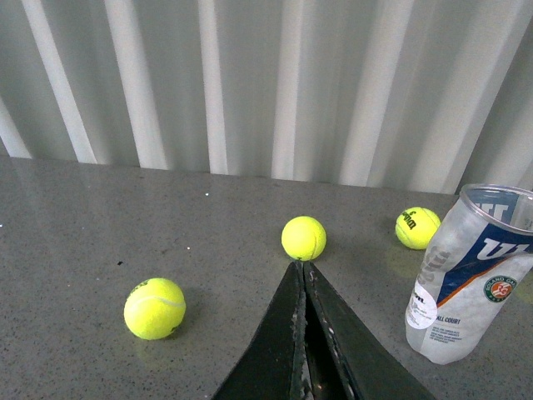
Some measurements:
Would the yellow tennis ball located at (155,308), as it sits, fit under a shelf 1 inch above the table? Nope
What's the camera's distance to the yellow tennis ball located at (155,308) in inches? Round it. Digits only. 14
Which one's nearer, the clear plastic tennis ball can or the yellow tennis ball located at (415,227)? clear plastic tennis ball can
